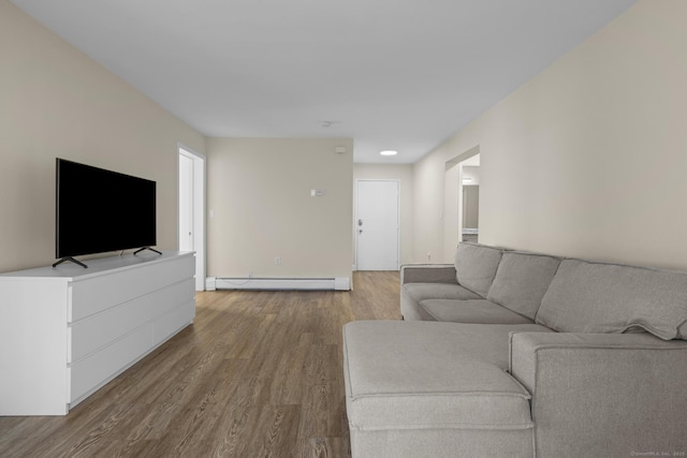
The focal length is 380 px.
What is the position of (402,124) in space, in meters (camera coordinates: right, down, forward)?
(0.77, -1.36, 4.97)

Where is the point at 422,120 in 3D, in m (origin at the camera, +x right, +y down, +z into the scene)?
(0.99, -1.36, 4.76)

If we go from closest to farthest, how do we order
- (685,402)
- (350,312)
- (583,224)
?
(685,402), (583,224), (350,312)

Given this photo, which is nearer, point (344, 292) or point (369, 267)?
point (344, 292)

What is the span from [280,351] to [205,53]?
2.44m

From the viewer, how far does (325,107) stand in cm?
427

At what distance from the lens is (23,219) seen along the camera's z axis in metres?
2.41

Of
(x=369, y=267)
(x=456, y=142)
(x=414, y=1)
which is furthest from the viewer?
(x=369, y=267)

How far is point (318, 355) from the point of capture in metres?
3.06

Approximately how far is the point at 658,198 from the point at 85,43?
152 inches

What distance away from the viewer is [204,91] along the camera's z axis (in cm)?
376

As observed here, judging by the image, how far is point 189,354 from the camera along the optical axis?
10.1ft

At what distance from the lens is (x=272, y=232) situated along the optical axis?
591cm

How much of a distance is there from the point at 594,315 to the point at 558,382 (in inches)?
25.8

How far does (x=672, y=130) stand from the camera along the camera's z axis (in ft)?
6.48

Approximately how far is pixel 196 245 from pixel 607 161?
16.9 feet

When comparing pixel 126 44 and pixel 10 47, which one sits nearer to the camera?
pixel 10 47

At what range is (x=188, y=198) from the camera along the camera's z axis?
570cm

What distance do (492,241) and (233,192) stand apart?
3816mm

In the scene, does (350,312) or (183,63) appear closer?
(183,63)

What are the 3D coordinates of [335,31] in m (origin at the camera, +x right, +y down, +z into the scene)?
(-0.05, -1.33, 2.56)

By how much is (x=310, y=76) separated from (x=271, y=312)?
2.65 meters

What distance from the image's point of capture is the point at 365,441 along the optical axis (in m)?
1.33
